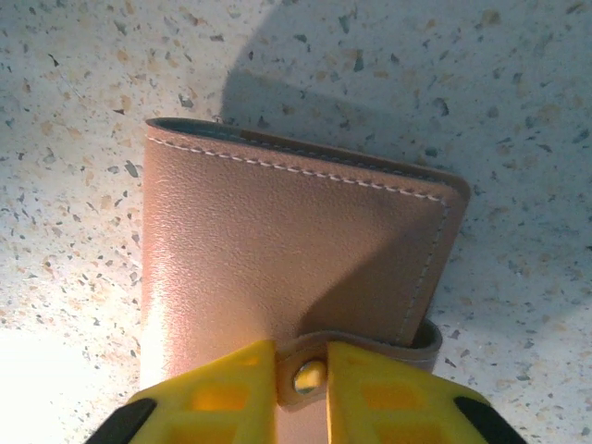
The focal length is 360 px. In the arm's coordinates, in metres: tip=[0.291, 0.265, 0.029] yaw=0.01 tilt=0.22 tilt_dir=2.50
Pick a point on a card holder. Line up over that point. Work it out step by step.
Card holder: pixel (296, 251)
Where the gripper would land: (302, 360)
Error right in the image ≈ -0.001 m
Error up in the image ≈ 0.031 m
Image right, in the arm's axes = (cos(yaw), sin(yaw)) = (cos(0.01), sin(0.01)) = (1.000, 0.010)
Image up, in the arm's axes = (-sin(yaw), cos(yaw)) = (-0.010, 1.000)
Move = error right × image right + error up × image up = -0.001 × (1.000, 0.010) + 0.031 × (-0.010, 1.000) = (-0.001, 0.031) m
Target = tip + move = (0.291, 0.265) + (-0.001, 0.031) = (0.290, 0.296) m
Length of the move = √((-0.001)² + 0.031²) = 0.031 m
Lined up before the move (within 0.02 m)? 0.031 ≥ 0.02, so no
